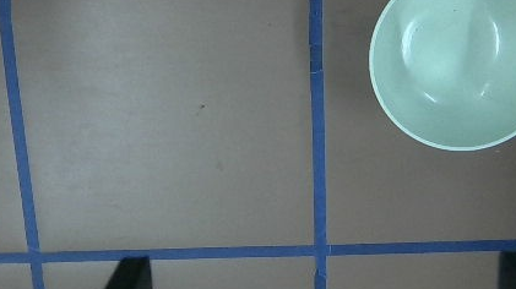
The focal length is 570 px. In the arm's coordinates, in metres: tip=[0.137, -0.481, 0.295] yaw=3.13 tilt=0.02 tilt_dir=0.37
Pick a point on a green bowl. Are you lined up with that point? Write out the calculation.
Green bowl: pixel (466, 48)
Spot straight below the gripper: (302, 88)
Error right in the picture ≈ 0.129 m
Error up in the picture ≈ 0.029 m
Picture right, in the arm's axes = (cos(yaw), sin(yaw)) = (cos(3.13), sin(3.13)) = (-1.000, 0.012)
Picture up, in the arm's axes = (-sin(yaw), cos(yaw)) = (-0.012, -1.000)
Move = error right × picture right + error up × picture up = 0.129 × (-1.000, 0.012) + 0.029 × (-0.012, -1.000) = (-0.129, -0.027) m
Goal = tip + move = (0.137, -0.481) + (-0.129, -0.027) = (0.008, -0.508) m
Length of the move = √((-0.129)² + (-0.027)²) = 0.132 m
Lined up (within 0.02 m)? 0.132 ≥ 0.02, so no
